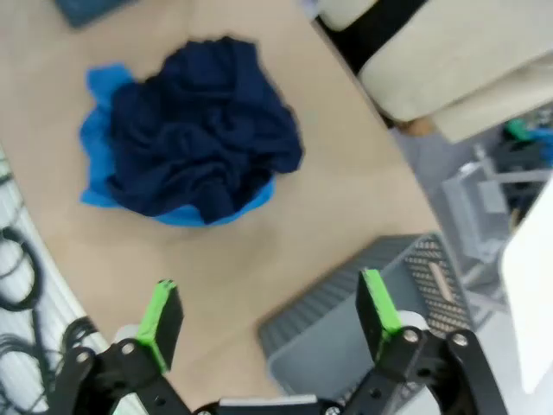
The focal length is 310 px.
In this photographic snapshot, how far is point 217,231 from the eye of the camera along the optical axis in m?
0.46

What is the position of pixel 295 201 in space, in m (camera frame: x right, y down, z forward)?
(0.025, -0.015, 0.489)

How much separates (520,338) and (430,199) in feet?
3.50

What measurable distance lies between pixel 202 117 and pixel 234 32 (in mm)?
242

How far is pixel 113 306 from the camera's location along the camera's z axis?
0.41m

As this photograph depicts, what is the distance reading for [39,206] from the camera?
0.40m

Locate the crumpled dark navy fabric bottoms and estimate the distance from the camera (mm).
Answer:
(203, 143), 345 mm

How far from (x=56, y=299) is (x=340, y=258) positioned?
56.6 centimetres

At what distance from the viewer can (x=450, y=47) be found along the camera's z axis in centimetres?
43.9

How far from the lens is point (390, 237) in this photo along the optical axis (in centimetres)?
48.7

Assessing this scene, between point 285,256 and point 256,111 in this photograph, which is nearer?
point 256,111

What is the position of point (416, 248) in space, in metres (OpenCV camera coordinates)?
(0.220, 0.061, 0.469)

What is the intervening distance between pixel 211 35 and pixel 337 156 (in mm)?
307

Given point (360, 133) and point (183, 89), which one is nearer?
point (183, 89)

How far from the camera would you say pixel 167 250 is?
0.44 meters

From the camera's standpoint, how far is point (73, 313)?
517 millimetres

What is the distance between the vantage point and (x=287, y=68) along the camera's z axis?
1.665ft
